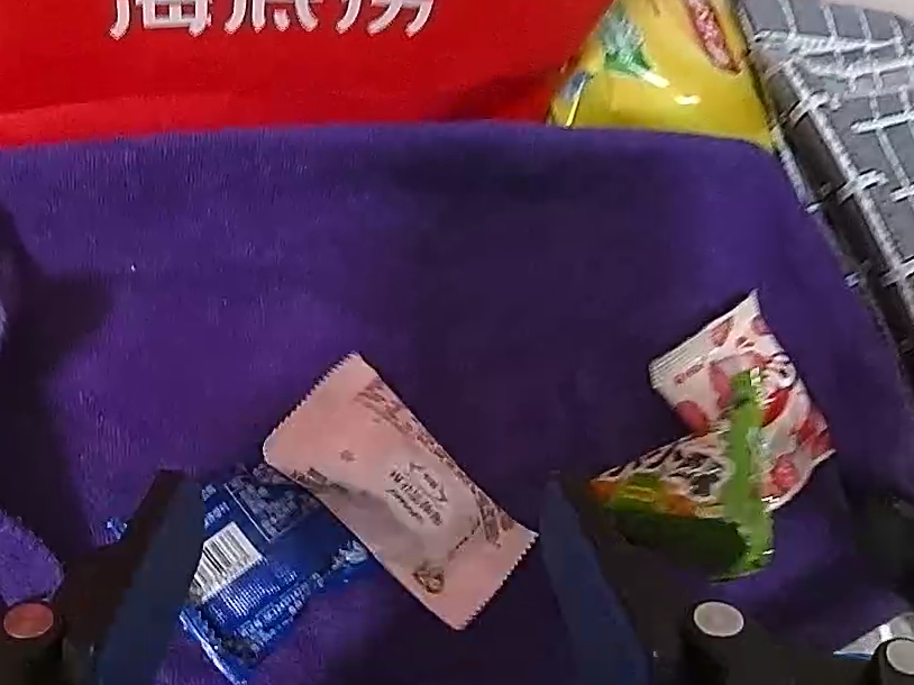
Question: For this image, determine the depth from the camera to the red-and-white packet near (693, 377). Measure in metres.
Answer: 0.225 metres

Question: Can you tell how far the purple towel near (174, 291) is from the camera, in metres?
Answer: 0.219 metres

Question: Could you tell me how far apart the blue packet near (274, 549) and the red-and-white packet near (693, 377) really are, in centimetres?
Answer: 15.4 centimetres

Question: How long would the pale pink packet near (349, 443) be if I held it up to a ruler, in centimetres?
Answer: 7.6 centimetres

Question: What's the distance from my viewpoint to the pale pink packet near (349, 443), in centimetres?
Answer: 18.5 centimetres

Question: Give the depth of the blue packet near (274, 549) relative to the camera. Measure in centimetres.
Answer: 17.0 centimetres

